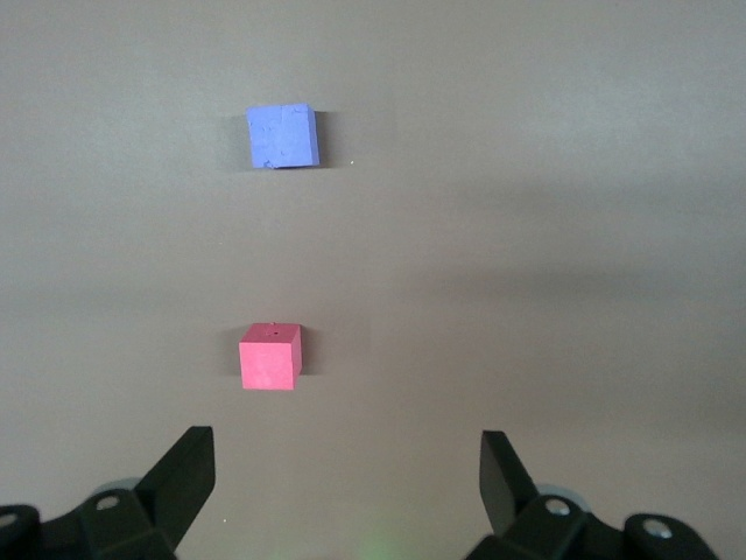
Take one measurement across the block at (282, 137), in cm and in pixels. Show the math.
Actual size ≈ 5.9 cm
Endpoints: (280, 105), (284, 166)
Size in the image = √((284 − 280)² + (166 − 105)²) = 61 px
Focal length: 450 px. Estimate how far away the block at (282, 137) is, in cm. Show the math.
Distance = focal length × actual size ÷ size in the image = 450 × 5.9 ÷ 61 = 43.5 cm
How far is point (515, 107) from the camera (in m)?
0.496
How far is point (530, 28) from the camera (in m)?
0.475
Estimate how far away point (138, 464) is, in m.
0.622
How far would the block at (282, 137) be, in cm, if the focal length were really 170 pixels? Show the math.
Distance = focal length × actual size ÷ size in the image = 170 × 5.9 ÷ 61 = 16.4 cm
